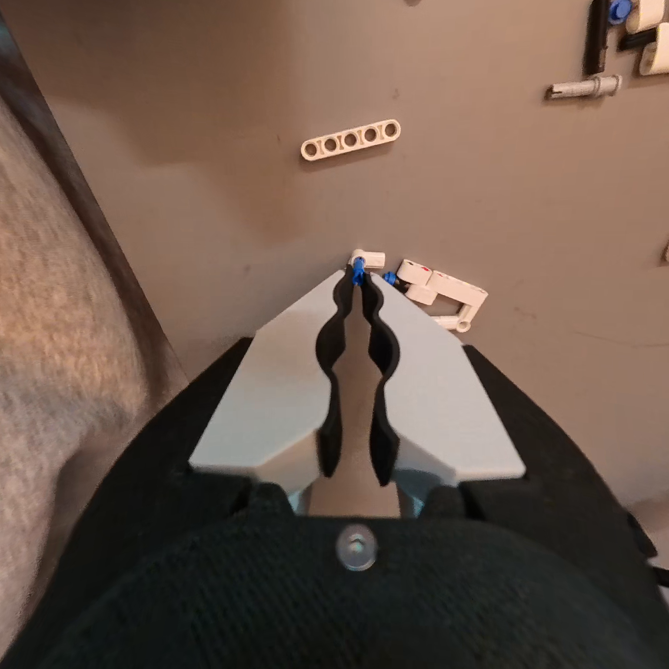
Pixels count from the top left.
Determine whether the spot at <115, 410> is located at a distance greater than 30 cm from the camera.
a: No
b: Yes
a
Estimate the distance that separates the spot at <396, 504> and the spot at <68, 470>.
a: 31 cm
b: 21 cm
b
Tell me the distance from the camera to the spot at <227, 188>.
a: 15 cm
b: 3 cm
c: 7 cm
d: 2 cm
a
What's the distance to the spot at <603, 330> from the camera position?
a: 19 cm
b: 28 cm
a
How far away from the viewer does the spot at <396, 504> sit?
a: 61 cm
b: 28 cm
b
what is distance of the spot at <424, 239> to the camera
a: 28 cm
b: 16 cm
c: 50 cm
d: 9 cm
b
